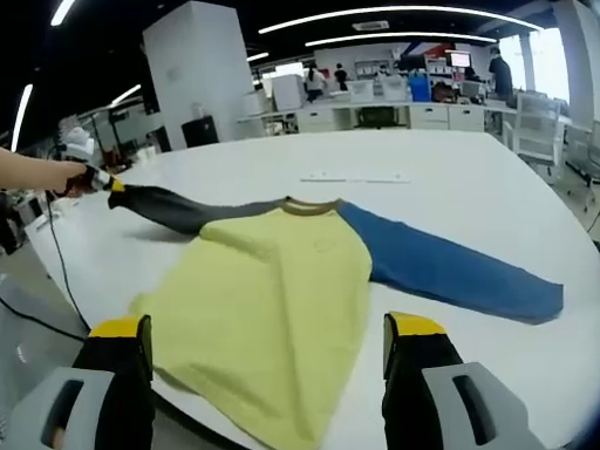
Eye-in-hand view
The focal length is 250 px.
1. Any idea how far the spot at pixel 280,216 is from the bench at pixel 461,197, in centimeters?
A string stretched from the spot at pixel 280,216 to the bench at pixel 461,197 would measure 38.8 centimetres.
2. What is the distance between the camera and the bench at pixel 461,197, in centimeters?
The bench at pixel 461,197 has a depth from the camera of 44.7 centimetres.
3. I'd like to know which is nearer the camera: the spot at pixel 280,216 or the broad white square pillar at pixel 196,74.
Of the two, the spot at pixel 280,216 and the broad white square pillar at pixel 196,74, the one nearest the camera is the spot at pixel 280,216.
